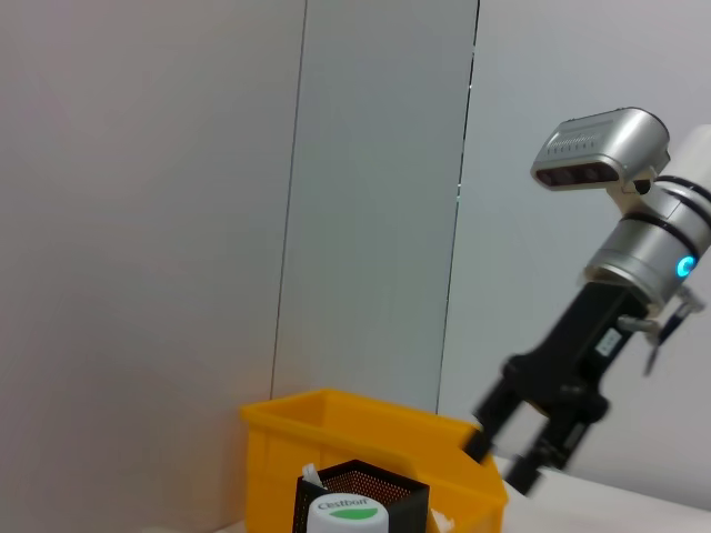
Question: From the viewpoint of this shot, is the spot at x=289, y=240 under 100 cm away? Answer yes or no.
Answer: Yes.

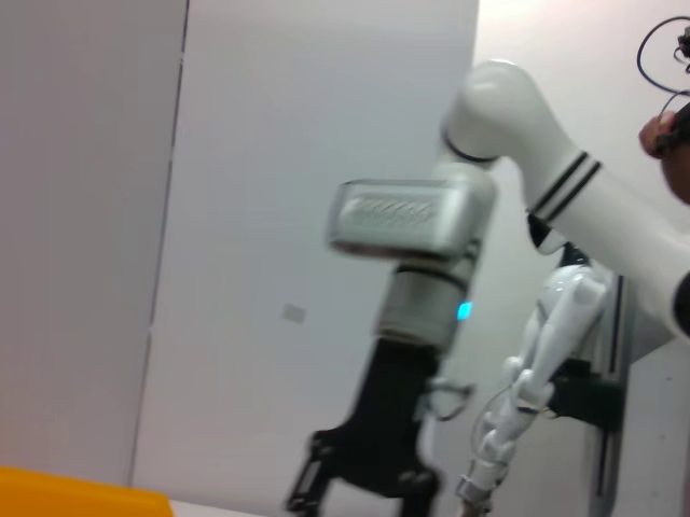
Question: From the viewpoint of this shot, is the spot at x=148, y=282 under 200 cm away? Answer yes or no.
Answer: Yes.

